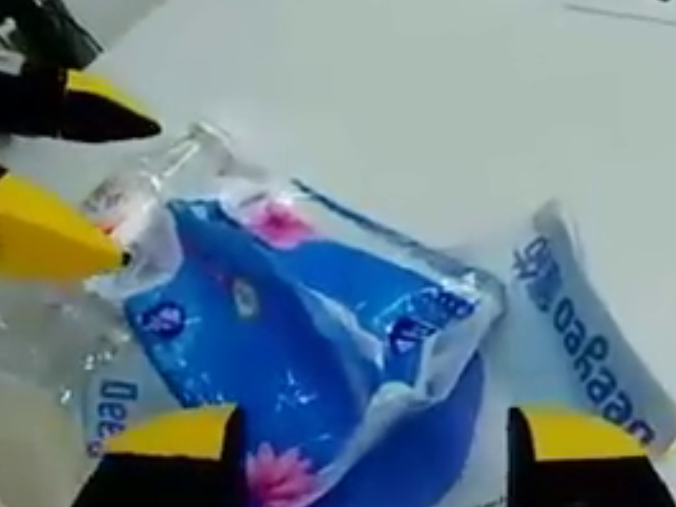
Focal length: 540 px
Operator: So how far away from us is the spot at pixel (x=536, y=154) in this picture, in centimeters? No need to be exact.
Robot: Around 23cm.
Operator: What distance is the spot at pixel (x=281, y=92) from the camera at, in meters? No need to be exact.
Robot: It's roughly 0.33m from the lens.
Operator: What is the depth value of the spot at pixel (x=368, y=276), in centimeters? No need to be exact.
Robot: It's about 19cm away.
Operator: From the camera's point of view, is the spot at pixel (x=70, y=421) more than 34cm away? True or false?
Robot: false
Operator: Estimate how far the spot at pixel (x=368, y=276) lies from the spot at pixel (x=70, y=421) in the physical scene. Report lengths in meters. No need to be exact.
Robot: That's roughly 0.14m.
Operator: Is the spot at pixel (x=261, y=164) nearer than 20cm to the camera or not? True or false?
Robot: false
